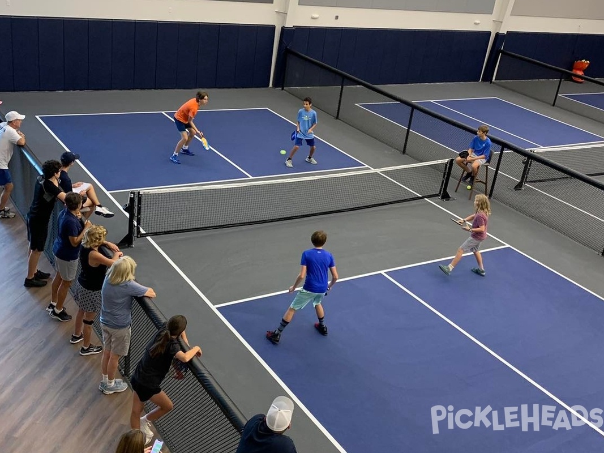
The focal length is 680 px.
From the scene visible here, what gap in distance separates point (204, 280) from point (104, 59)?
1046 centimetres

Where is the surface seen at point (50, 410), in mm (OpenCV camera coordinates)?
(-2700, 1975, 7245)

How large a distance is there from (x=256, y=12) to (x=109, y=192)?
9.95m

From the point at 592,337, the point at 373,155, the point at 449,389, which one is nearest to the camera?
the point at 449,389

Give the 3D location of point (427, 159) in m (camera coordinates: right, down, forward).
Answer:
(3.17, -1.69, 17.15)

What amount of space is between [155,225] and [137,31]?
8960 millimetres

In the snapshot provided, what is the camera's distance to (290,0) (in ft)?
67.9

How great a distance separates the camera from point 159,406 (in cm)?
686

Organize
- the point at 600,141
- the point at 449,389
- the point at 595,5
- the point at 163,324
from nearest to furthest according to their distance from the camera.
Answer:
the point at 163,324 → the point at 449,389 → the point at 600,141 → the point at 595,5

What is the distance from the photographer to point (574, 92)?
89.9 ft

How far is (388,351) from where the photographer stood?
30.7 feet

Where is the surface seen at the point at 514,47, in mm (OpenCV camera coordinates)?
(8589, -7231, 27513)

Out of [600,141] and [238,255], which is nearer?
[238,255]

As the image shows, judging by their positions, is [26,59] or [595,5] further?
[595,5]

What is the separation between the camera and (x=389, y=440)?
7.81 metres

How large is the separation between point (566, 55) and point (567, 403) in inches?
964

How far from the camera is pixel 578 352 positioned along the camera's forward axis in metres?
10.0

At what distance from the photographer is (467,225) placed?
11825mm

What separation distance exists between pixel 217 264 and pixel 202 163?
460 cm

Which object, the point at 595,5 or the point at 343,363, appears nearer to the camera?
the point at 343,363

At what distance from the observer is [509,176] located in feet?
54.4

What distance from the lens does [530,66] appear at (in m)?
27.4

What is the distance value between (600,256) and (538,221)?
5.45ft
